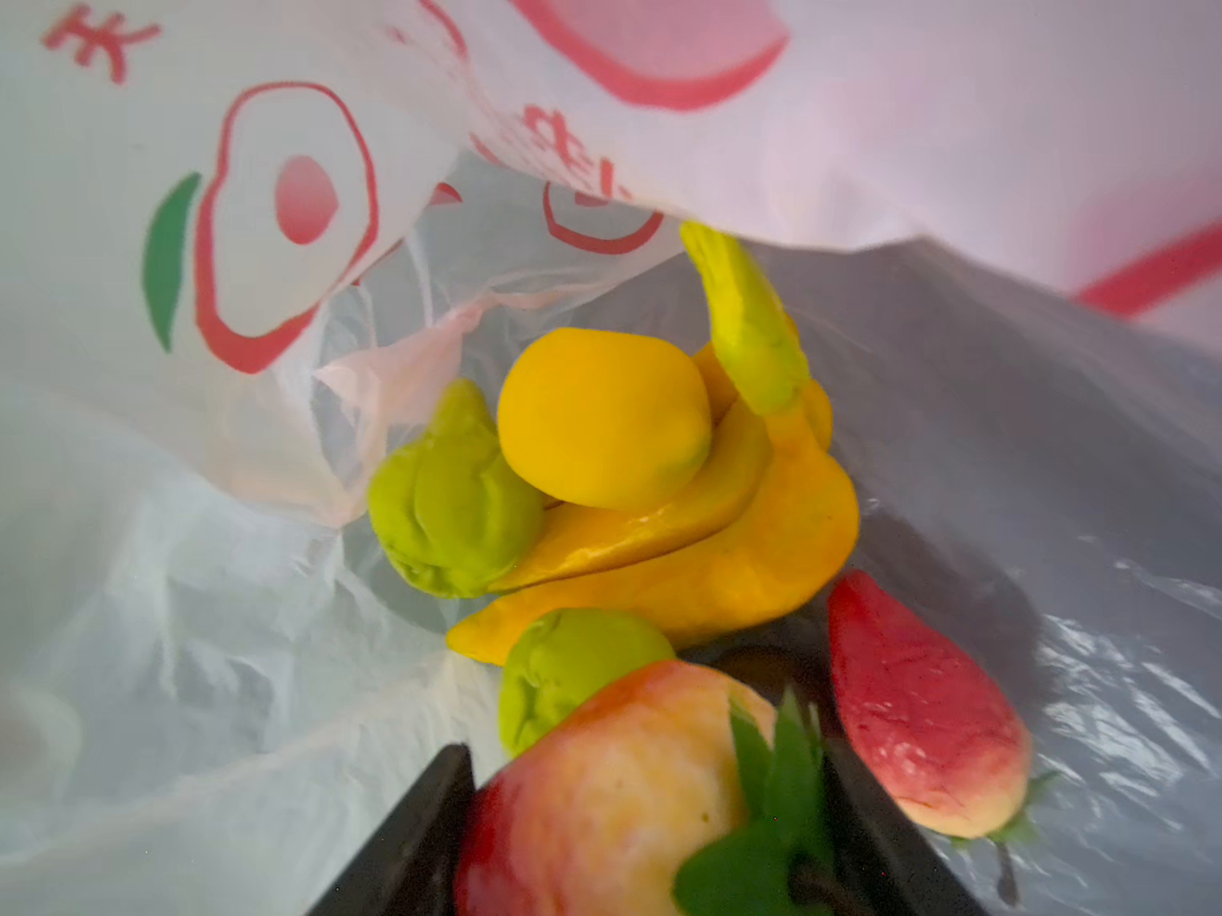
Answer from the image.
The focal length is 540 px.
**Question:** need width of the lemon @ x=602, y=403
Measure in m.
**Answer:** 0.074 metres

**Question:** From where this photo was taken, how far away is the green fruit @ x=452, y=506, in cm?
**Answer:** 19.7 centimetres

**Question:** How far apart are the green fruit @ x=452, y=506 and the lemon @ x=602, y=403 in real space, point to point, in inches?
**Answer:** 2.7 inches

